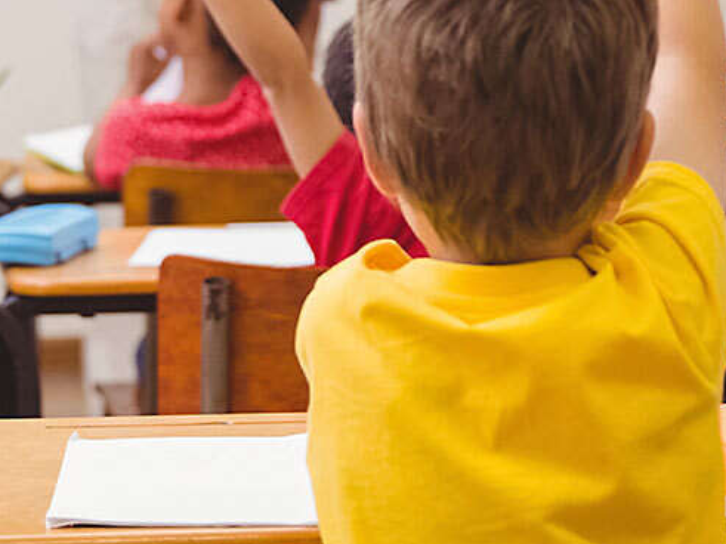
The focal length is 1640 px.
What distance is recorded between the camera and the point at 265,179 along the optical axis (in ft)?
8.43

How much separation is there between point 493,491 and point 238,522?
0.88ft

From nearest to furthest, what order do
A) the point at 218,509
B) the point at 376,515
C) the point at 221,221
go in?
1. the point at 376,515
2. the point at 218,509
3. the point at 221,221

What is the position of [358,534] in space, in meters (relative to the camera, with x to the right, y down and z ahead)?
(0.00, 0.15, 0.96)

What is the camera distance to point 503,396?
91 centimetres

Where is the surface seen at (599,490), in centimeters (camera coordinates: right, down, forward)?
(13, 12, 91)

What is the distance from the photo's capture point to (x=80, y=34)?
4.78 meters

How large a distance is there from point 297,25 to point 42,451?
1.83 meters

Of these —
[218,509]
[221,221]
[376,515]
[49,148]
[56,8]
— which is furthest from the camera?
[56,8]

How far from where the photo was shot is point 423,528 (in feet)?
3.07

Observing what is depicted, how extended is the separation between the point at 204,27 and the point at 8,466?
1.82 m

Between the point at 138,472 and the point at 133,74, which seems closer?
the point at 138,472

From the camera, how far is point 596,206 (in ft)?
3.15

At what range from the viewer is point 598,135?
93 cm

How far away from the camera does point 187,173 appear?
8.51 feet

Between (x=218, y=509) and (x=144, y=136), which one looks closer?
(x=218, y=509)

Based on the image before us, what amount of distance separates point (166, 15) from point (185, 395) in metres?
1.40

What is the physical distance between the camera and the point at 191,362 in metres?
1.81

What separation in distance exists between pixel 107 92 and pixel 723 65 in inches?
151

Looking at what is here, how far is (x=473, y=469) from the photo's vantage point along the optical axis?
0.91 metres

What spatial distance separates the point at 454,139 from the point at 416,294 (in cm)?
9

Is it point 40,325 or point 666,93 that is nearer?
point 666,93

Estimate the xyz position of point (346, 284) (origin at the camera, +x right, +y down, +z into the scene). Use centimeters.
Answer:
(-1, 1, 97)
